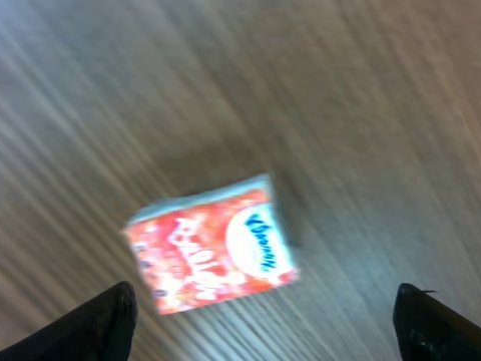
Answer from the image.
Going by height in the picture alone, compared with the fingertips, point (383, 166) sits higher.
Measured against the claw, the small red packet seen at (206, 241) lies left.
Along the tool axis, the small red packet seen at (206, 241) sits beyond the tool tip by 4.9cm.
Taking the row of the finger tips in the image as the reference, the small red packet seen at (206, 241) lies above it.
